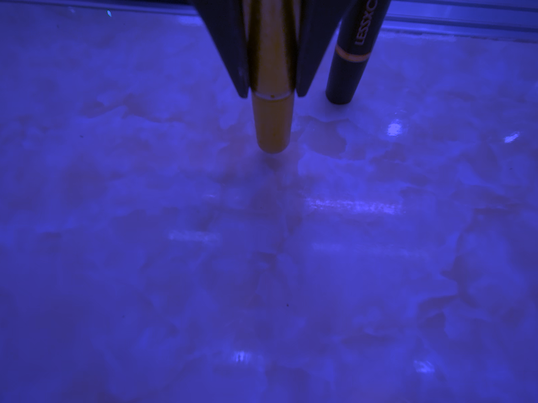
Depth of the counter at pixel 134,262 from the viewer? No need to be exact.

11 cm

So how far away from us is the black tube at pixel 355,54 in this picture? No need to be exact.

12 cm

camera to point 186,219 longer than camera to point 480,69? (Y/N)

N

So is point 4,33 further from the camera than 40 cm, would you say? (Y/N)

N

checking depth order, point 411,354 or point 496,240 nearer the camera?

Point 411,354

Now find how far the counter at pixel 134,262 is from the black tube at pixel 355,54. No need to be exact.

15 cm

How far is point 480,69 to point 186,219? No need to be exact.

23 cm

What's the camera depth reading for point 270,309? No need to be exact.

10 cm

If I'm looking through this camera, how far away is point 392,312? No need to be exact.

10 cm

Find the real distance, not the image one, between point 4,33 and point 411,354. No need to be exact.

32 cm

